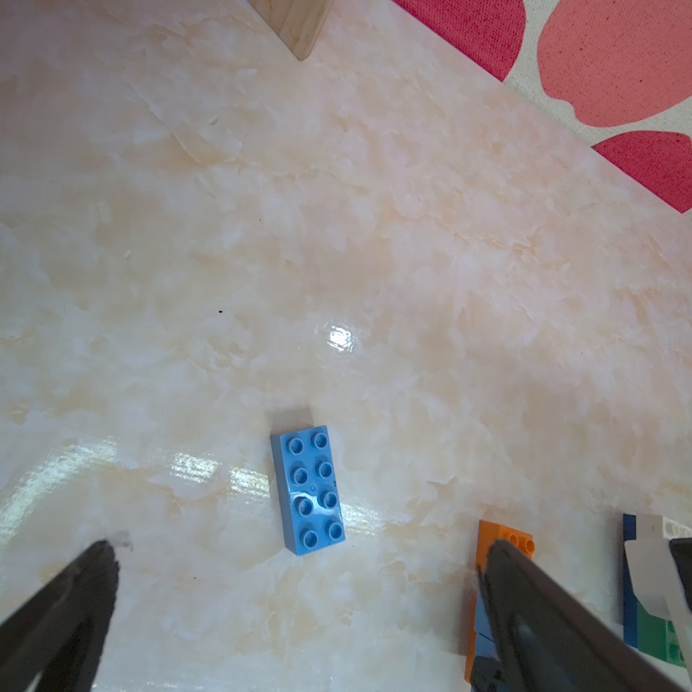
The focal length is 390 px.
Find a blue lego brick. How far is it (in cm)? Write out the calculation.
Position in the image: (301, 455)
Edges: (278, 495), (336, 487)
Size in pixels = sqrt((336 - 278)^2 + (495 - 487)^2) = 59 px
Actual size: about 3.4 cm
Depth = focal length * actual size / size in pixels = 390 * 3.4 / 59 = 22.5 cm
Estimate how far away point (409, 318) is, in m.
0.306
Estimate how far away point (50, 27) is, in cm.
24.9
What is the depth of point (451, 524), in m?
0.279
